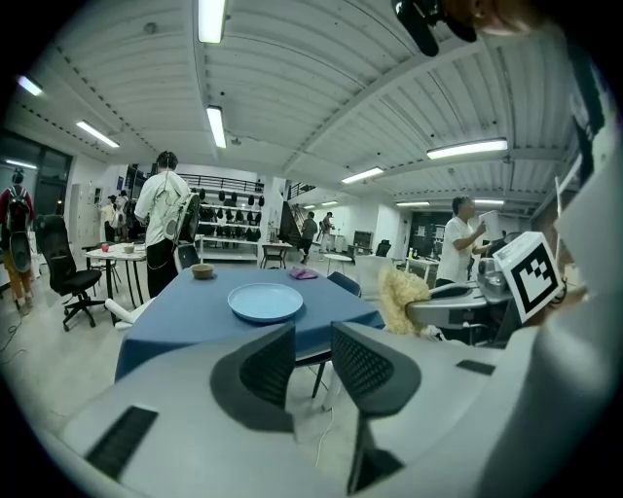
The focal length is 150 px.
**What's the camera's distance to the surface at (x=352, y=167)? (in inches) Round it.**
Approximately 134 in

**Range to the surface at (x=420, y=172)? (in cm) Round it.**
Approximately 274 cm

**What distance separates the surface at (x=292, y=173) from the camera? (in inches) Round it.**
Approximately 157 in

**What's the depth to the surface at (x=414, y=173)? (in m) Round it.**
Approximately 2.87 m

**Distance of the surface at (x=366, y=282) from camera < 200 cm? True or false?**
True

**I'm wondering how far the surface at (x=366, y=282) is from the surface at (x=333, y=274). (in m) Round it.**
Approximately 0.52 m

